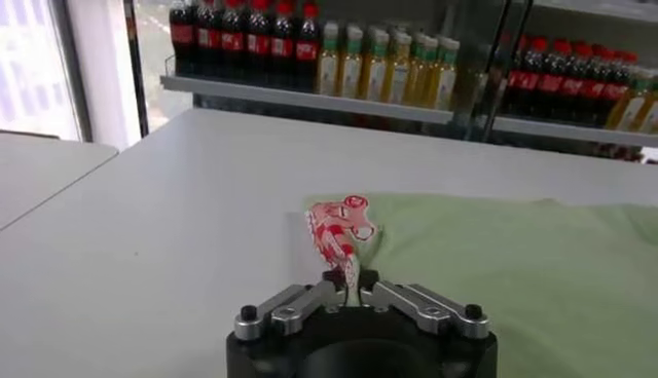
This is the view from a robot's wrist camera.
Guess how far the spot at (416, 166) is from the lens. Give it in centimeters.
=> In this image, the depth of the spot at (416, 166) is roughly 43.6 centimeters.
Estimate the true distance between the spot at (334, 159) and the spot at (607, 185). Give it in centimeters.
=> The spot at (334, 159) and the spot at (607, 185) are 38.5 centimeters apart.
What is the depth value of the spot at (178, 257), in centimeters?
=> Relative to the camera, the spot at (178, 257) sits at a depth of 23.3 centimeters.
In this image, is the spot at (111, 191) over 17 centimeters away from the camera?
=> yes
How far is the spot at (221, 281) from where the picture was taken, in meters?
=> From the lens, the spot at (221, 281) is about 0.219 meters away.
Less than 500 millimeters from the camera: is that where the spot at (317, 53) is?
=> no
